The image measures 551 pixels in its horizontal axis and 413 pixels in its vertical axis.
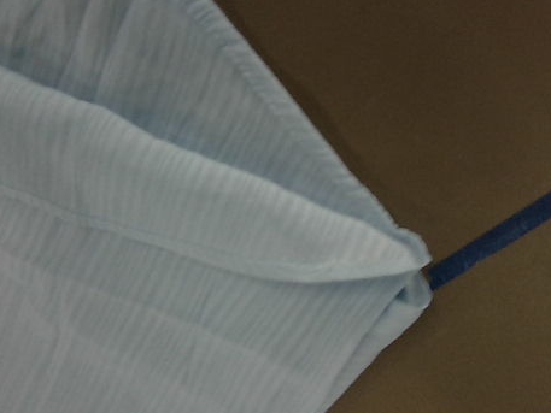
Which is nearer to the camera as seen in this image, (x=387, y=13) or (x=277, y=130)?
(x=387, y=13)

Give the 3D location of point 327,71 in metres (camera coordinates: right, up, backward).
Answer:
(0.021, 0.056, -0.228)

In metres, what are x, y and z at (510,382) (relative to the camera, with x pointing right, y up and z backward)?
(0.110, -0.082, -0.261)

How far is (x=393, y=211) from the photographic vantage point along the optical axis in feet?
0.80

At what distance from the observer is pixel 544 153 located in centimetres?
22.4

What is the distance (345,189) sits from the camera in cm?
23.9

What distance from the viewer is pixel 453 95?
223mm

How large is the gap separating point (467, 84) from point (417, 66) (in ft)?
0.07

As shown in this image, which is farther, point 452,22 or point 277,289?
point 277,289

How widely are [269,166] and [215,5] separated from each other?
0.231 ft

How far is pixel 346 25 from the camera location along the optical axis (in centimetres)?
22.1

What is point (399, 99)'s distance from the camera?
0.745 feet

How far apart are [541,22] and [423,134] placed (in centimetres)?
6.1

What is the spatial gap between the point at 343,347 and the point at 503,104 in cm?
12.4

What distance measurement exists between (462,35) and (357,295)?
11.5cm

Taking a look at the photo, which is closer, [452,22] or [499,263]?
[452,22]

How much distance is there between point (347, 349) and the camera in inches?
9.88

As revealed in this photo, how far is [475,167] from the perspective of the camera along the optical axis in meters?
0.23

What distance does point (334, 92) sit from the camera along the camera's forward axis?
0.757 ft

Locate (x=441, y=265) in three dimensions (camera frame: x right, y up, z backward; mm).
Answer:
(74, -26, -247)
